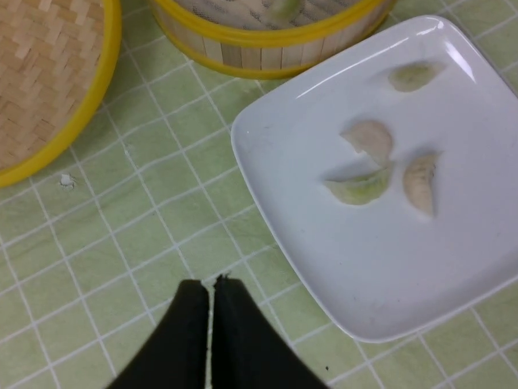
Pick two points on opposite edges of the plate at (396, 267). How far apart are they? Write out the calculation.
True size ≈ 23.8 cm
Edges: (338, 54), (478, 300)
Size in pixels = √((478 − 338)² + (300 − 54)²) = 283 px
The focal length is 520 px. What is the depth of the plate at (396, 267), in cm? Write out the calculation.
Distance from the camera = focal length × true size / size in pixels = 520 × 23.8 / 283 = 43.7 cm
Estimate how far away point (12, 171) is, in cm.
43.4
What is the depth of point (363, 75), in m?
0.48
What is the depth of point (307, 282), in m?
0.42
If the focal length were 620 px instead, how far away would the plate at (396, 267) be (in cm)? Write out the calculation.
Distance from the camera = focal length × true size / size in pixels = 620 × 23.8 / 283 = 52.1 cm
